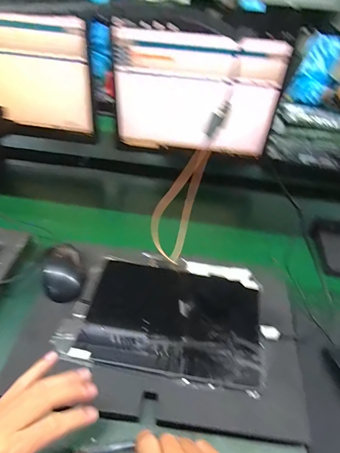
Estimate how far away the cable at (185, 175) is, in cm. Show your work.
Endpoints: (201, 149), (168, 261)
Real span ≈ 20.2 cm
Span in the image = √((201 − 168)² + (261 − 149)²) = 117 px
Focal length ≈ 320 px
Distance = focal length × real span / span in the image = 320 × 20.2 / 117 = 55.2 cm
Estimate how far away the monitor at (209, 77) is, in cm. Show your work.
Endpoints: (114, 78), (281, 91)
Real span ≈ 37.0 cm
Span in the image = √((281 − 114)² + (91 − 78)²) = 168 px
Distance = focal length × real span / span in the image = 320 × 37.0 / 168 = 70.5 cm
